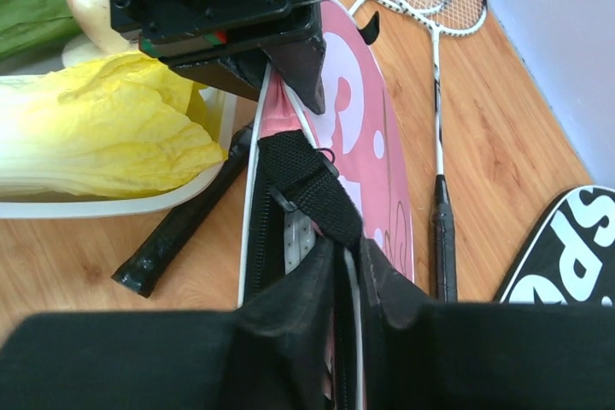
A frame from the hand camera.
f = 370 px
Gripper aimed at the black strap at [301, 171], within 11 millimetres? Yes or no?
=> No.
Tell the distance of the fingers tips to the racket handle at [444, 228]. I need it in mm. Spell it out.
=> Two hundred fifty-one millimetres.
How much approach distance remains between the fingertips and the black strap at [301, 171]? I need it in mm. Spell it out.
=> Nineteen millimetres.
